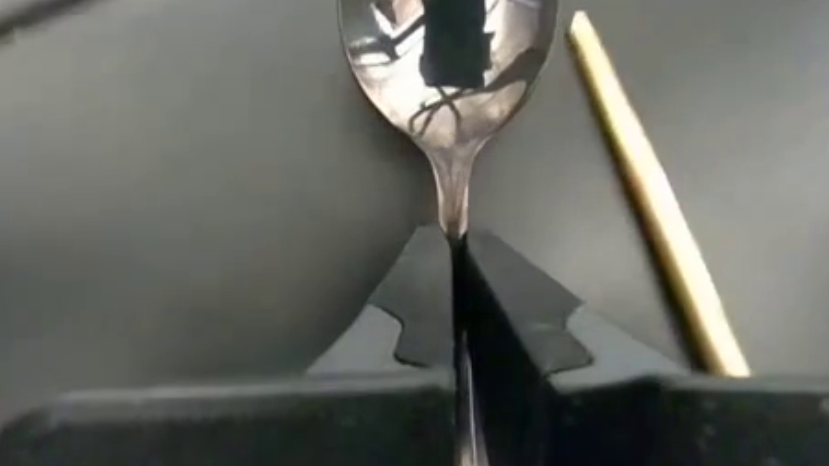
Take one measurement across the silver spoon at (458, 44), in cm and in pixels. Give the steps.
Physical size ≈ 3.6 cm
Opposite edges: (345, 44), (549, 44)
Apparent size = 549 - 345 = 204 px
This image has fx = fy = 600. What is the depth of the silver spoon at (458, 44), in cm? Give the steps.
Depth = focal length · physical size / apparent size = 600 · 3.6 / 204 = 10.6 cm
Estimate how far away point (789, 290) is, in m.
0.126
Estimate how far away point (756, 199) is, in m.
0.129
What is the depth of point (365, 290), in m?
0.124
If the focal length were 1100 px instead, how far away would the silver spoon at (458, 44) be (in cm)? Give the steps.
Depth = focal length · physical size / apparent size = 1100 · 3.6 / 204 = 19.4 cm
